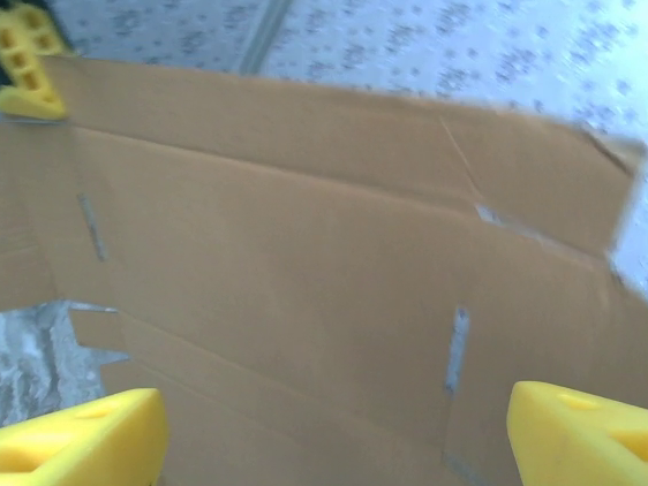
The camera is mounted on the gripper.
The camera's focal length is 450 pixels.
- So which is further, pixel (185, 431) or pixel (595, 358)?
- pixel (185, 431)
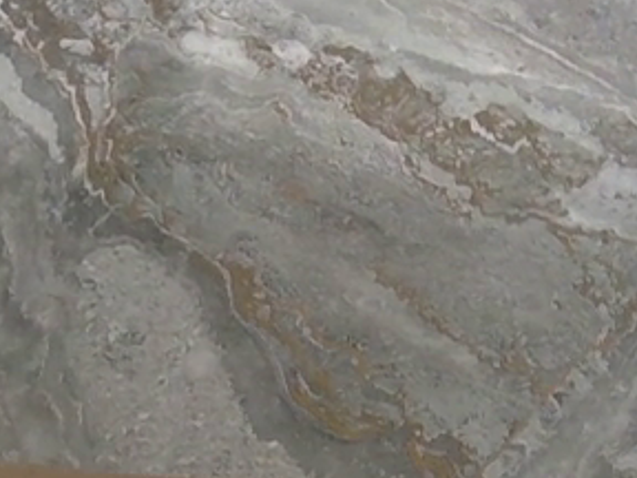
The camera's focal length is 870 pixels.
- So which is further, pixel (423, 302) or pixel (485, 36)?
- pixel (485, 36)
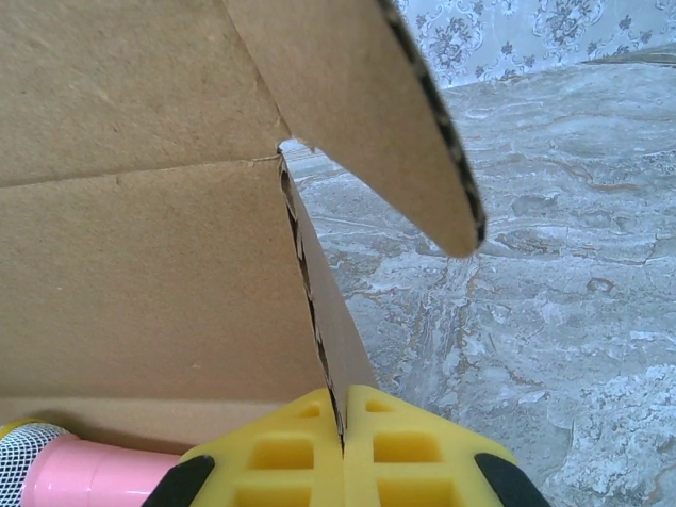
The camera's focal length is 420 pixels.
- So which is further, pixel (529, 265) or pixel (557, 359)?
- pixel (529, 265)
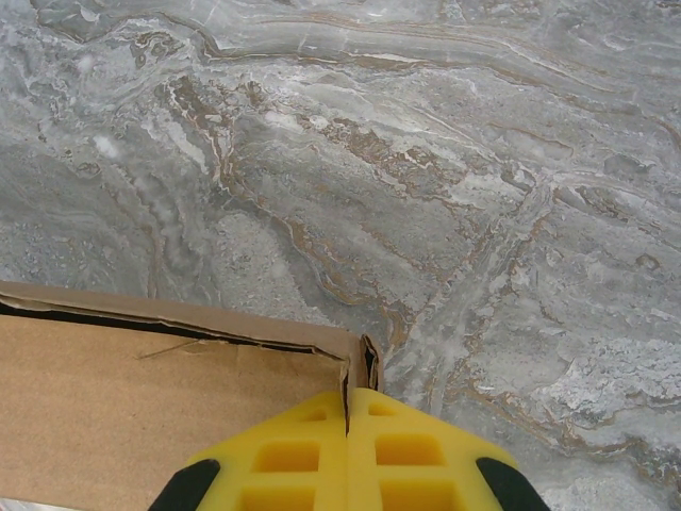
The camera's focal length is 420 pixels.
- So which is further, pixel (462, 427) or pixel (199, 32)?
- pixel (199, 32)
